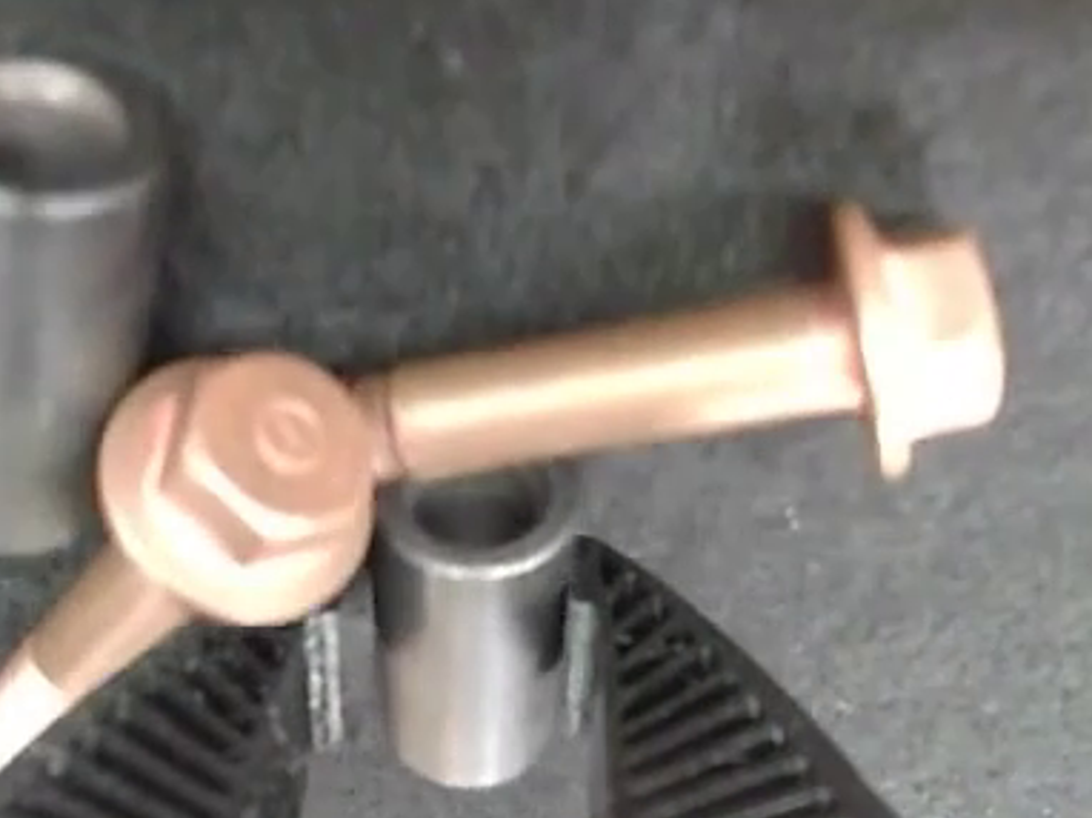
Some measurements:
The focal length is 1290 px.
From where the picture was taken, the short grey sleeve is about 11 cm away.
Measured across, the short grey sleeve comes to 2 cm.
